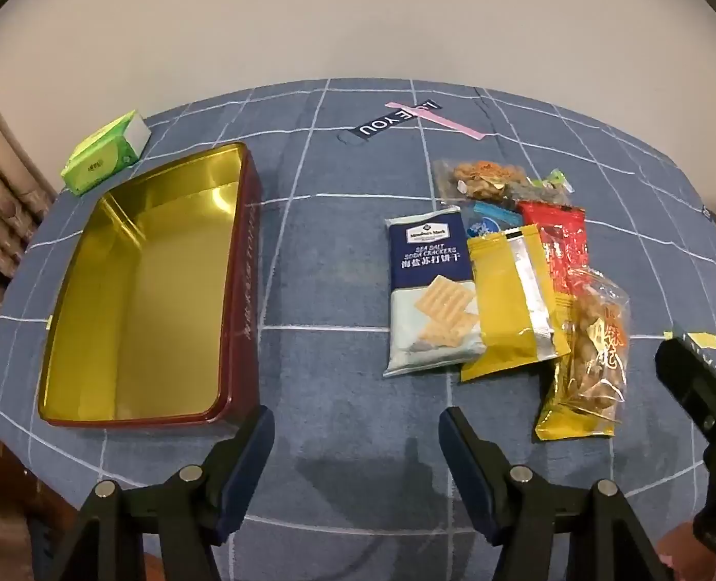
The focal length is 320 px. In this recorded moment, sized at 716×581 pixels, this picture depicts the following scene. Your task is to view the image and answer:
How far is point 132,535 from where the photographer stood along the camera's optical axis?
1.82 inches

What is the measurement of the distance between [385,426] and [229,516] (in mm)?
123

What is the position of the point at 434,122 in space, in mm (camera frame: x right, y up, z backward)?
(92, 206, -337)

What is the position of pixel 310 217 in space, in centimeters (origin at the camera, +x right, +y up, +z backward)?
(-3.9, 6.2, -25.8)

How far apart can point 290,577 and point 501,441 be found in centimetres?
14.8

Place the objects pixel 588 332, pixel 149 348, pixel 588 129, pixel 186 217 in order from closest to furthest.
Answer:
pixel 588 332, pixel 149 348, pixel 186 217, pixel 588 129

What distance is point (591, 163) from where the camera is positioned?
310mm

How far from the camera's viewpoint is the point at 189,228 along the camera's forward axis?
0.263 meters

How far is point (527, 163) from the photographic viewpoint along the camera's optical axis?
0.297m

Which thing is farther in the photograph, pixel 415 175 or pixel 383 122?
pixel 383 122

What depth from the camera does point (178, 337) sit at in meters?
0.207

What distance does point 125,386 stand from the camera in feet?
0.619

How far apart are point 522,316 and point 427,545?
145 millimetres

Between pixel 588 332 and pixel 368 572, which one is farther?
pixel 588 332

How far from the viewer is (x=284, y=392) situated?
0.183m

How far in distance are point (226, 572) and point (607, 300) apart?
29.9 centimetres

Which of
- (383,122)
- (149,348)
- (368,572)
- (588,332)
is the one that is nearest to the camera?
(368,572)

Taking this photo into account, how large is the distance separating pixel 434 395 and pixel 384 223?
0.459ft

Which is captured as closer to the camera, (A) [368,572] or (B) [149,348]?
(A) [368,572]

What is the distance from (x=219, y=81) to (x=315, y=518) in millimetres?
602

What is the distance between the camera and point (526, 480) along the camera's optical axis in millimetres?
63

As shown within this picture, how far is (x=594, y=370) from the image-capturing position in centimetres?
14.2

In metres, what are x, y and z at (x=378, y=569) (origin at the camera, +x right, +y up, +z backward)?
(0.012, -0.150, -0.121)
